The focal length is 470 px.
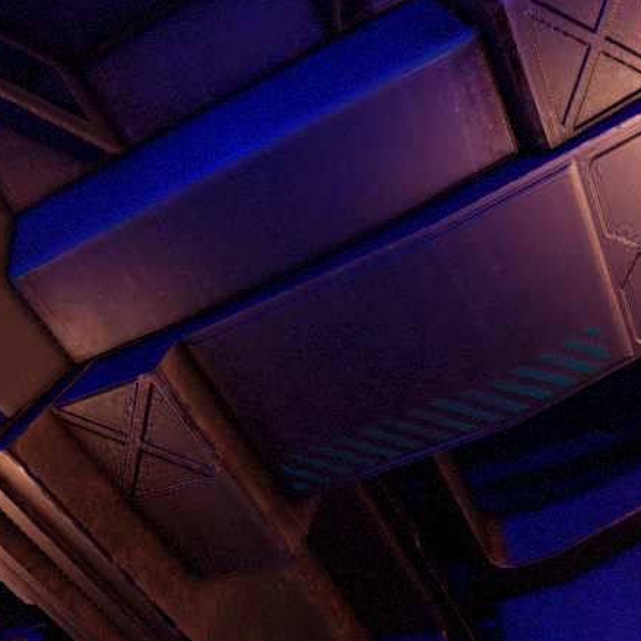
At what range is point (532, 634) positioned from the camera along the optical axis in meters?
2.39

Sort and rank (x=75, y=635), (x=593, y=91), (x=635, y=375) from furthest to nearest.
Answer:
1. (x=635, y=375)
2. (x=75, y=635)
3. (x=593, y=91)

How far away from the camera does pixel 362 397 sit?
4.39ft

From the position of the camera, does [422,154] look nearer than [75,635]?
Yes

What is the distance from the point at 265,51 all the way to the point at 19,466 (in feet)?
4.04

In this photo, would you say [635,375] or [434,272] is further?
[635,375]

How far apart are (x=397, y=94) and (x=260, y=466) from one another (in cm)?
112

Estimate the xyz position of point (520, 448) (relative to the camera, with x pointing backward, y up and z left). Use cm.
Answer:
(-243, -64, -103)

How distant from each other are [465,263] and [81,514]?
1.19m

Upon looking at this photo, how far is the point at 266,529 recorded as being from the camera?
1400 millimetres

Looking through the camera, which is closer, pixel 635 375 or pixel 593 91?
pixel 593 91

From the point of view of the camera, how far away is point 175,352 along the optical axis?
49.8 inches

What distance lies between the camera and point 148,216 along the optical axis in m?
1.24

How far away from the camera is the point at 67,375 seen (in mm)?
1452

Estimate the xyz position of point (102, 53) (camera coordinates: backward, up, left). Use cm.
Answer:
(-121, 72, 58)

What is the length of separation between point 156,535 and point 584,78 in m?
1.76

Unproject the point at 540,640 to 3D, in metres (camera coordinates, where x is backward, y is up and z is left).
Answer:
(-2.36, -1.51, -1.06)

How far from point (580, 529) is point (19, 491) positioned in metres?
2.43

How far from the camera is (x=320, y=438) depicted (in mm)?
1412

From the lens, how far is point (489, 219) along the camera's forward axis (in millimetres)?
1113

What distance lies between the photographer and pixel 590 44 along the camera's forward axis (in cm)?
108

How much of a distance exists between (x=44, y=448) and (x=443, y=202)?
47.9 inches

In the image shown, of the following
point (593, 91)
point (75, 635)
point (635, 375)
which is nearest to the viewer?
point (593, 91)
